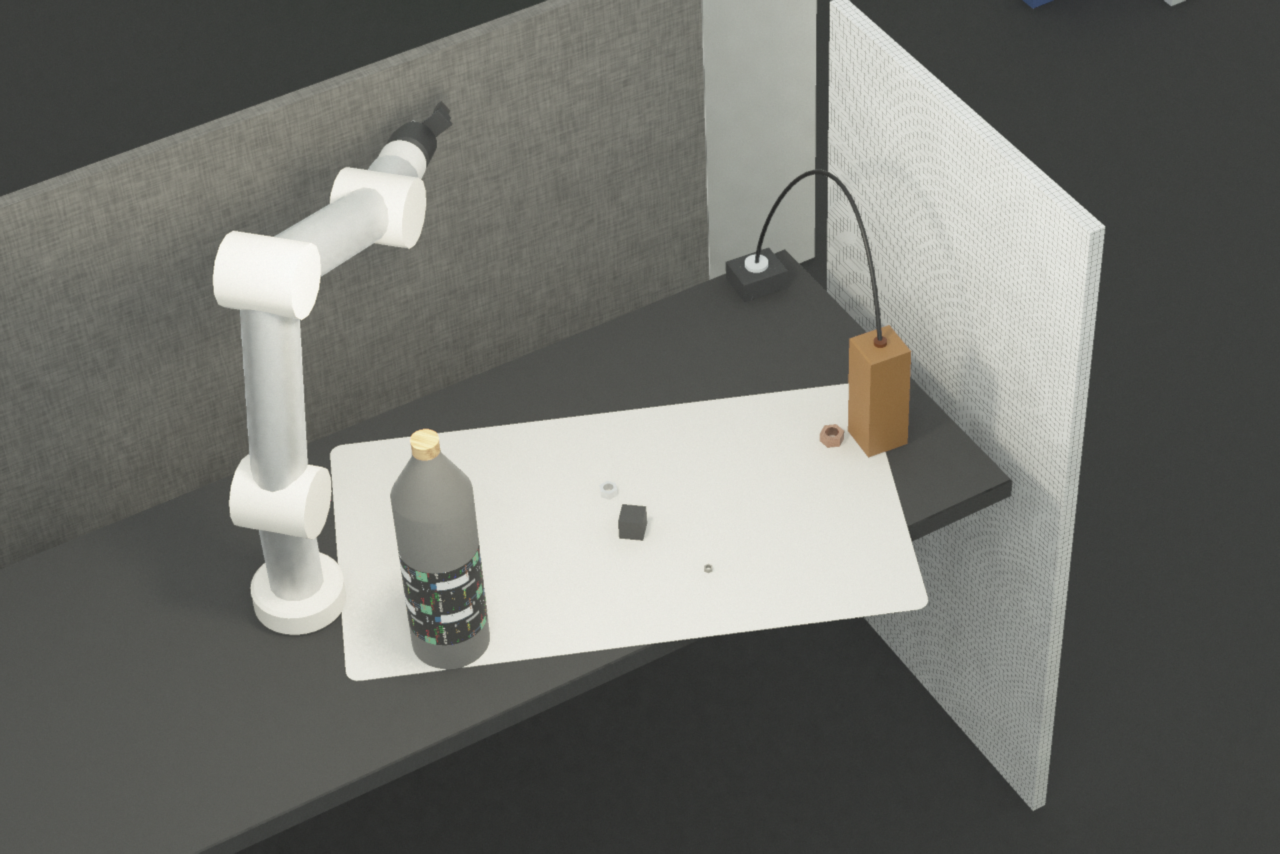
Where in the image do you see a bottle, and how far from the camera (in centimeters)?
(440, 557), 283.6 centimeters

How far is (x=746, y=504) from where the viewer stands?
312.6 cm

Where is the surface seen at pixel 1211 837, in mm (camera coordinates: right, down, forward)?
(762, 548, 3568)

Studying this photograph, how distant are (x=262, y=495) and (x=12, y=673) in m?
0.367

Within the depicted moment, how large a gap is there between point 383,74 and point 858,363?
2.225 ft

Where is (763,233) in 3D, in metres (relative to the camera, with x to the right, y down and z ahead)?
(0.154, -0.241, 3.334)

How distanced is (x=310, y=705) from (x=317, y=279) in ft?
1.568

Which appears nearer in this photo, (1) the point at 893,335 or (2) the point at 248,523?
(2) the point at 248,523

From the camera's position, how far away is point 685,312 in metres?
3.377

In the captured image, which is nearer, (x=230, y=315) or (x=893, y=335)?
(x=893, y=335)

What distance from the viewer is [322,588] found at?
9.866ft

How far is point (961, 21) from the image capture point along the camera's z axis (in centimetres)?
493.5

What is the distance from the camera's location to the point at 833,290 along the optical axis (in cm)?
355.1

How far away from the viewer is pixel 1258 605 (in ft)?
12.677

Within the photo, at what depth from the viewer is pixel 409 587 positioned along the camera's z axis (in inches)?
113.74

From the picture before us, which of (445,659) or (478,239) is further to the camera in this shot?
(478,239)

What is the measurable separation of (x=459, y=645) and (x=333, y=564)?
198 mm

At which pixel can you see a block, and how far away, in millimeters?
(632,522), 3072 millimeters

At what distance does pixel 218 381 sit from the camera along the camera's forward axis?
339.6cm
